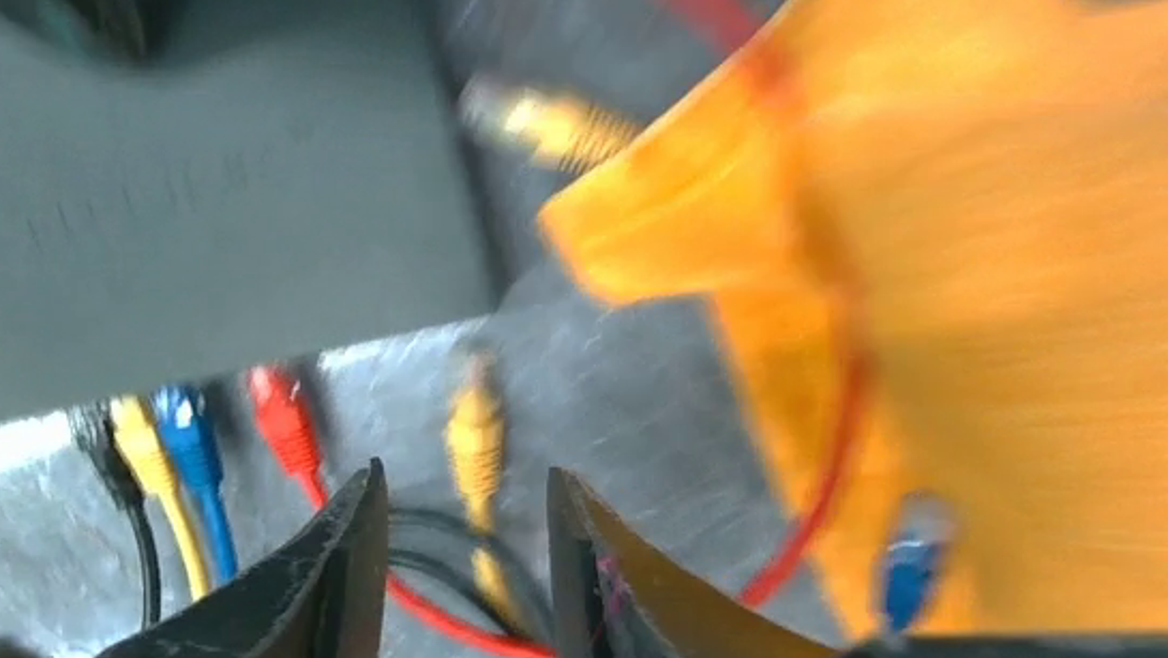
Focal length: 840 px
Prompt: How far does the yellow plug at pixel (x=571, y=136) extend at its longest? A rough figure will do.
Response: Around 0.04 meters

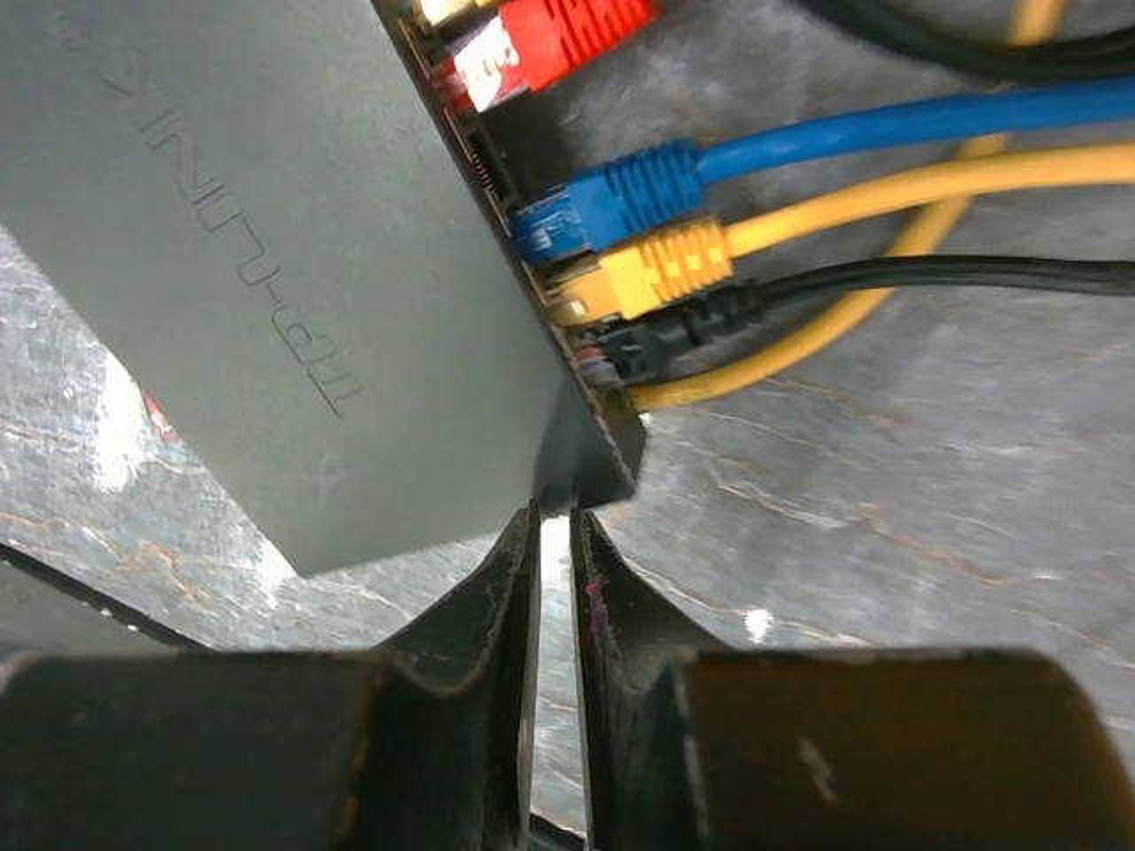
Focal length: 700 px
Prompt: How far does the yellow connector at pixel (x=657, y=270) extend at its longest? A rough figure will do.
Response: Around 0.03 meters

